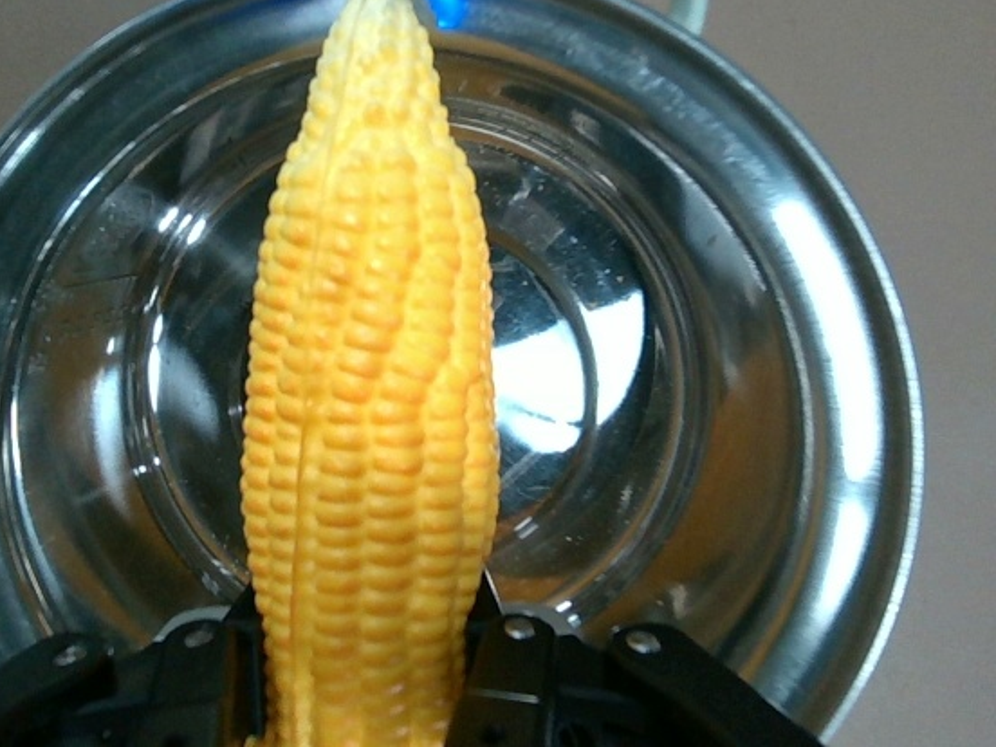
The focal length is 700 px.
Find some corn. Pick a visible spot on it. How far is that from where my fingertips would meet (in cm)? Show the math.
Where the fingertips would meet: at (376, 571), depth: about 16.4 cm
Corn: at (372, 441), depth: about 11.0 cm
Forward = object depth - fingertip depth = 11.0 - 16.4 = -5.4 cm
Right of the fingertips: about 0.3 cm
Down from the fingertips: about -4.0 cm
Distance = sqrt(forward^2 + right^2 + down^2) = sqrt((-5.4)^2 + 0.3^2 + (-4.0)^2) = 6.7 cm
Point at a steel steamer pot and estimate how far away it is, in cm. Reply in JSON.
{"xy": [704, 372], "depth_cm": 22.0}
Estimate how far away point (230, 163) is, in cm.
19.9
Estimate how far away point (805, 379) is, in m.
0.170
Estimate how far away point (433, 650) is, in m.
0.116
